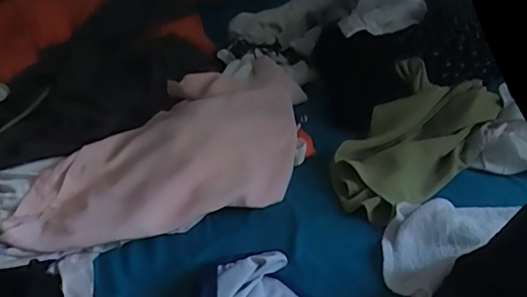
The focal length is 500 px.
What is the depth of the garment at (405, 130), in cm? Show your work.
Opposite edges: (473, 80), (373, 223)
Physical size ≈ 28.0 cm
Size in pixels = √((473 − 373)² + (223 − 80)²) = 174 px
Depth = focal length × physical size ÷ size in pixels = 500 × 28.0 ÷ 174 = 80.5 cm
